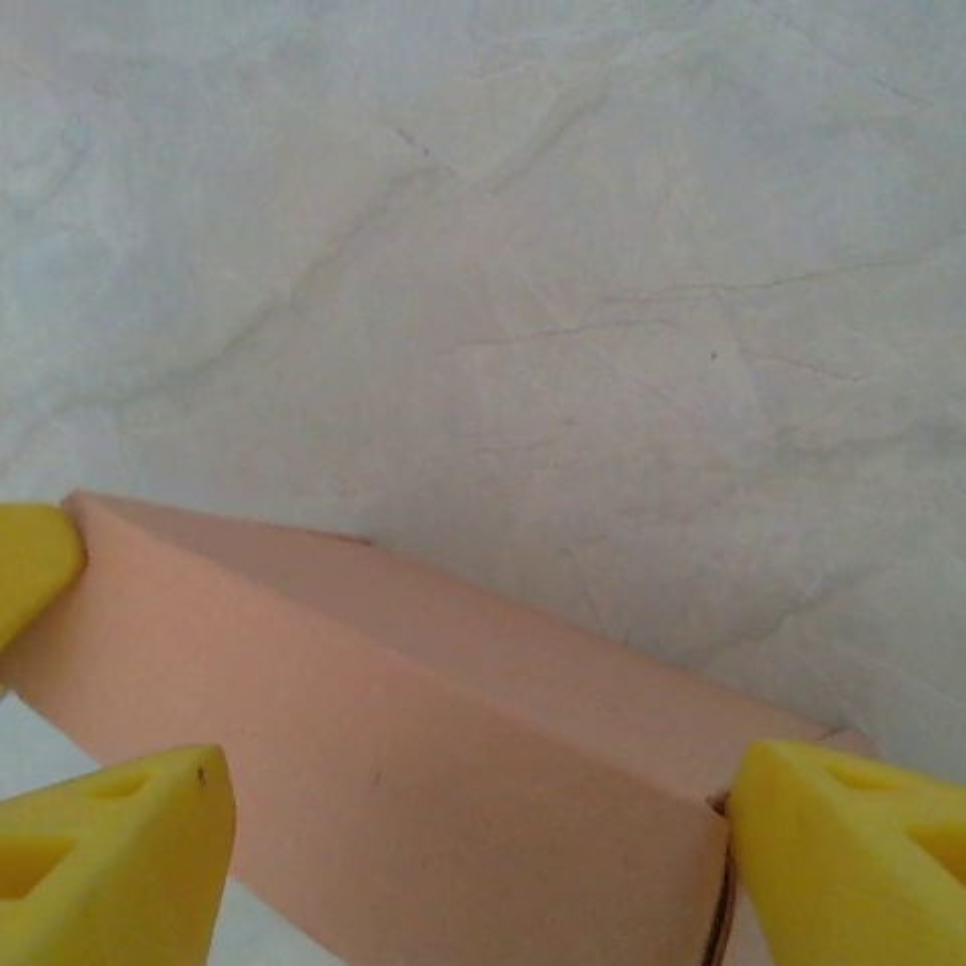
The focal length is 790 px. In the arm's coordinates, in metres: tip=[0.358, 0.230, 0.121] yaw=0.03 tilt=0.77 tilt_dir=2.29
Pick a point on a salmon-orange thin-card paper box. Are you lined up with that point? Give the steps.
Salmon-orange thin-card paper box: at (475, 783)
Spot straight below the gripper: (534, 762)
Gap right in the image ≈ -0.009 m
Gap up in the image ≈ -0.004 m
Image right, in the arm's axes = (cos(yaw), sin(yaw)) = (cos(0.03), sin(0.03)) = (1.000, 0.030)
Image up, in the arm's axes = (-sin(yaw), cos(yaw)) = (-0.030, 1.000)
Move = gap right × image right + gap up × image up = -0.009 × (1.000, 0.030) + (-0.004) × (-0.030, 1.000) = (-0.009, -0.004) m
Target = tip + move = (0.358, 0.230) + (-0.009, -0.004) = (0.349, 0.226) m
Length of the move = √((-0.009)² + (-0.004)²) = 0.010 m
Lined up (within 0.02 m)? 0.010 < 0.02, so yes
